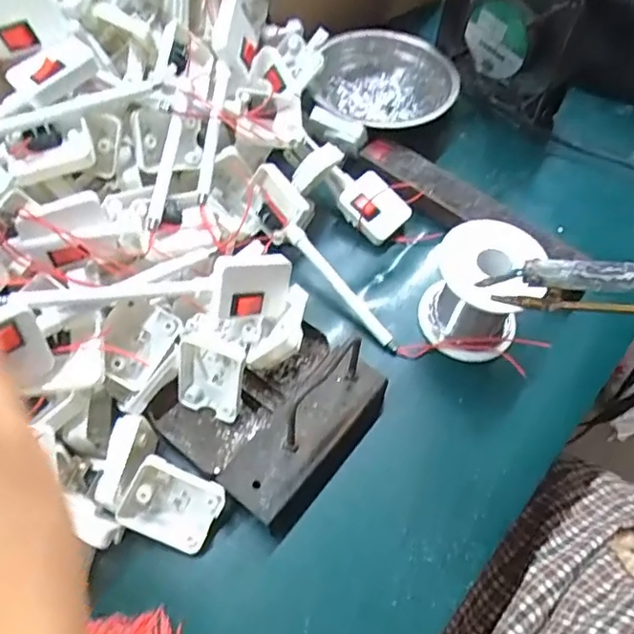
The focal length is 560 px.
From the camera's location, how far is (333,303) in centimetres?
39.9

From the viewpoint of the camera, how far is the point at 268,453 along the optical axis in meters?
0.309

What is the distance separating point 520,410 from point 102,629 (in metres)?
0.261

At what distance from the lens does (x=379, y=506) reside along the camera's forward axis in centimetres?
32.2

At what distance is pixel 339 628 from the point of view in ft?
0.942

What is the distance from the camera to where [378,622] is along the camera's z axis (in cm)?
28.9

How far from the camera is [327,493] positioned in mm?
326

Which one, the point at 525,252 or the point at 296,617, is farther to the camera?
the point at 525,252

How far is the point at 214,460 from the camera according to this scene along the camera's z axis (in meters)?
0.320

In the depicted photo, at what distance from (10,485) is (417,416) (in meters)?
0.241

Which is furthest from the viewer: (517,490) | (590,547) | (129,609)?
(590,547)

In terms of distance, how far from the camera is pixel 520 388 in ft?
1.162

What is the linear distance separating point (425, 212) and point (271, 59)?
0.165m

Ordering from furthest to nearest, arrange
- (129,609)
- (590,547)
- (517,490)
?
(590,547)
(517,490)
(129,609)

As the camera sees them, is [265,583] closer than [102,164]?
Yes

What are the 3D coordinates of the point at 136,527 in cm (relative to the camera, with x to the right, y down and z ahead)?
(-9.5, 11.1, 29.2)

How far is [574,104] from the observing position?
1.633 feet

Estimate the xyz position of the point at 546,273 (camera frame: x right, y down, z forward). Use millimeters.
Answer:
(104, -20, 252)

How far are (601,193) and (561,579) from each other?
0.293 metres

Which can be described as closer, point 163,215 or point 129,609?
point 129,609

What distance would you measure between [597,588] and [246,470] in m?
0.241

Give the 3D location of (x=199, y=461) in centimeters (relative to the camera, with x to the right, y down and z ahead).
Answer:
(-6.8, 8.3, 32.0)

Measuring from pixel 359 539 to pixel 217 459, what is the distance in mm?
92
